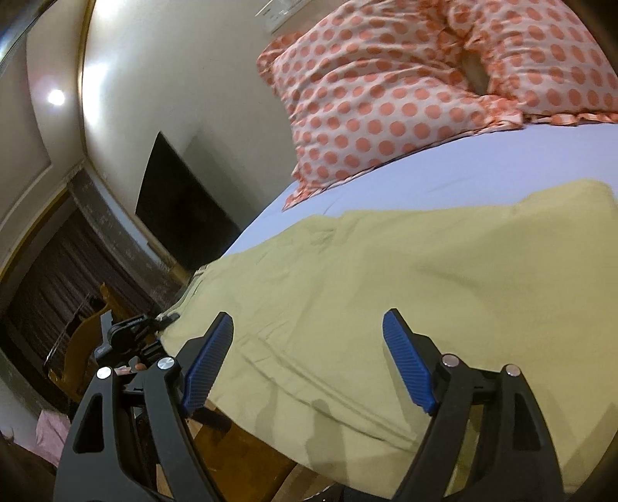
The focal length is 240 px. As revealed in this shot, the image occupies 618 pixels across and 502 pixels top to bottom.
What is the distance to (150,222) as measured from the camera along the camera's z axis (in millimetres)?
1518

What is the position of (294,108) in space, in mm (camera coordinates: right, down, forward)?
(-33, -339, 495)

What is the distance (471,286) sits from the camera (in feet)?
0.400

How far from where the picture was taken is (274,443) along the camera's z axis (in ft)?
0.386

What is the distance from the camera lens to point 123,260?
2.635 meters

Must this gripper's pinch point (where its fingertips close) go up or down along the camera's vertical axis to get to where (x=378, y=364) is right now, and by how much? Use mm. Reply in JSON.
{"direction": "down", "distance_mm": 31}

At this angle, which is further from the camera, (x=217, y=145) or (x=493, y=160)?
(x=217, y=145)

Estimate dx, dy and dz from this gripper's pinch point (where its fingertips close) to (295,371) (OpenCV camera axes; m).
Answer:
(-0.011, 0.051, 0.029)

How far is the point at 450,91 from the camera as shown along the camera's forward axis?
29.2cm

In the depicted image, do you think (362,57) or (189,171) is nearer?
(362,57)

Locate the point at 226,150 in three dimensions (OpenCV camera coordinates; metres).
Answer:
(-0.330, -0.408, 0.859)

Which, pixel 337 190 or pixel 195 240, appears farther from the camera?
pixel 195 240

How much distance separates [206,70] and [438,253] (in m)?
0.907

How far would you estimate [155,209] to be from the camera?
4.117ft

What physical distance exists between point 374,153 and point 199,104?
2.487 feet

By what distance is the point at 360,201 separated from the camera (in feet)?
1.128

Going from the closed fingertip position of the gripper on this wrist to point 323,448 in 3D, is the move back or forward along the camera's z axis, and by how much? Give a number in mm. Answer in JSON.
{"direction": "back", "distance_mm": 27}

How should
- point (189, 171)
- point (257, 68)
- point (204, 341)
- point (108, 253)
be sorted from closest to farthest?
1. point (204, 341)
2. point (257, 68)
3. point (189, 171)
4. point (108, 253)

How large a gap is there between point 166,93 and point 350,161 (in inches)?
37.38

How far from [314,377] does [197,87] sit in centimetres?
98.2

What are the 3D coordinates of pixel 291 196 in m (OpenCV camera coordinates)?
(-0.043, -0.136, 0.576)

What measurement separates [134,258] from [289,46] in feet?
11.133

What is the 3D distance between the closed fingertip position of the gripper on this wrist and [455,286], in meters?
0.094

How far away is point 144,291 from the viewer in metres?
2.863

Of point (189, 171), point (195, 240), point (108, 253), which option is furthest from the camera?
point (108, 253)

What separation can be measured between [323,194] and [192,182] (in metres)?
0.622

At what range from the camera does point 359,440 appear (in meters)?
0.096
